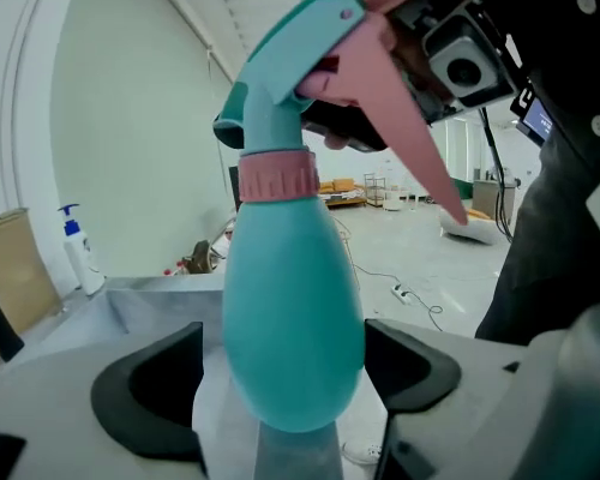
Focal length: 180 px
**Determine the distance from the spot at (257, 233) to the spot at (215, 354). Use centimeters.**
Approx. 31.7 cm.

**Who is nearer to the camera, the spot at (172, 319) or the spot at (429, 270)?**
The spot at (172, 319).

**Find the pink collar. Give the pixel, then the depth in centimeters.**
(276, 178), 6.7 cm

